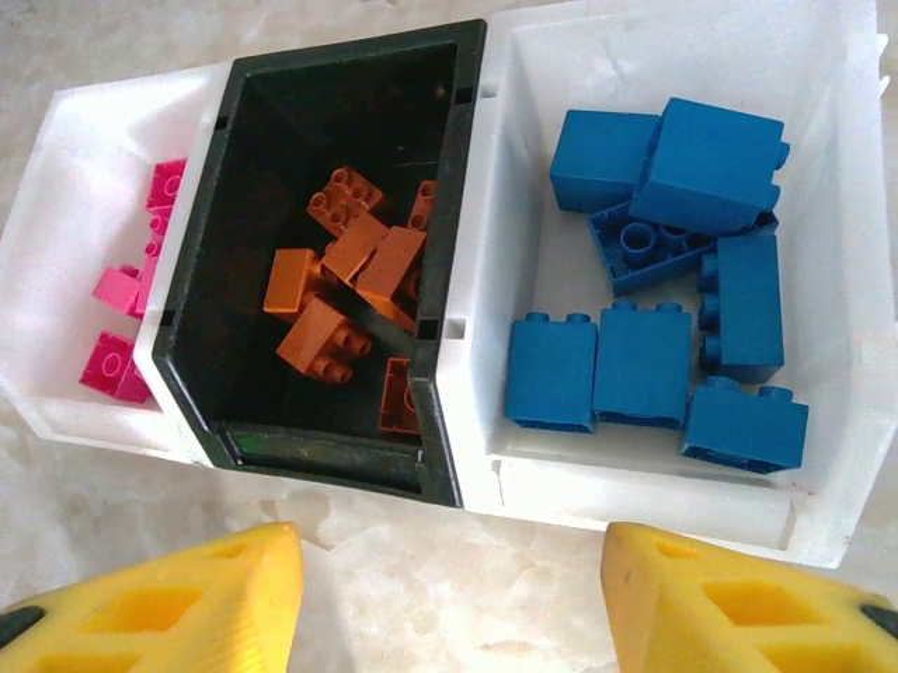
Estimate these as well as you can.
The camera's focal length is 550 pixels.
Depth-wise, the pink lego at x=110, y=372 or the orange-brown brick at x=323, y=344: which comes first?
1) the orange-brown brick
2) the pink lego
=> 1
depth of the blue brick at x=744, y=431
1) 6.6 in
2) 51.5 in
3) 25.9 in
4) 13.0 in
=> 1
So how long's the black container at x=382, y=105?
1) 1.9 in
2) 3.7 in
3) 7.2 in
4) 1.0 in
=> 3
